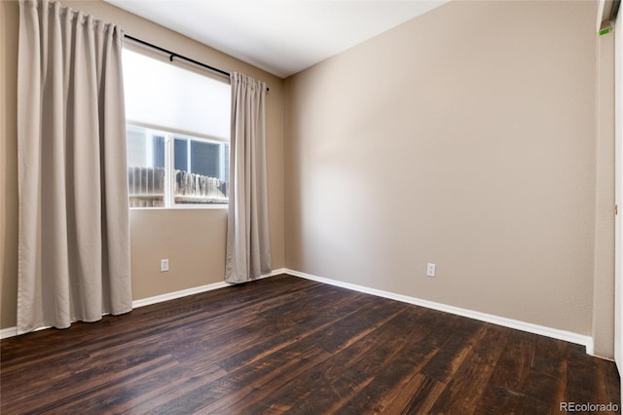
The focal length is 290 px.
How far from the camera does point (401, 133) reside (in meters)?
2.85

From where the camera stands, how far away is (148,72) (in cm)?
279

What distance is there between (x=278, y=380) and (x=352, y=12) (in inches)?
116

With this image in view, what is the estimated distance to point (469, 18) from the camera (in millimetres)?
2432

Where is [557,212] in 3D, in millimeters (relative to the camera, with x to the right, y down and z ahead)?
(1725, 38, 2059)

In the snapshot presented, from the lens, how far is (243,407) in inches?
53.5

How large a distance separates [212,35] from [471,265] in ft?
10.8

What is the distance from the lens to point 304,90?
379cm

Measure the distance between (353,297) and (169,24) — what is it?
10.6ft

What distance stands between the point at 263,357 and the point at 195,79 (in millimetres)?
2806

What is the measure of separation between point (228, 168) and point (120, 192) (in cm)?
121

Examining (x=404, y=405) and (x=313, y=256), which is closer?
(x=404, y=405)

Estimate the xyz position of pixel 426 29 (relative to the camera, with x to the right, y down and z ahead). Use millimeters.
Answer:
(1050, -1617, 2670)

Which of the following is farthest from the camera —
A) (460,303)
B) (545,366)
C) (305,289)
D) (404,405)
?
(305,289)

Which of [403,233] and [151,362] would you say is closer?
[151,362]

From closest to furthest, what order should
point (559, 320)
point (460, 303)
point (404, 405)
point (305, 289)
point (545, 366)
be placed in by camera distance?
point (404, 405) → point (545, 366) → point (559, 320) → point (460, 303) → point (305, 289)

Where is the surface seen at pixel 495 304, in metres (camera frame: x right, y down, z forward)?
(1.46, 0.77, 2.32)

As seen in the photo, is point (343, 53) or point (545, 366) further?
point (343, 53)

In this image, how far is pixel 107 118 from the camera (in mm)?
2434

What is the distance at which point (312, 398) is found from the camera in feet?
4.66

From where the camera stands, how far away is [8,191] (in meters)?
2.09

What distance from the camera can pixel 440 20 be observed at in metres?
2.59

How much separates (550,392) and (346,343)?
1.10 metres
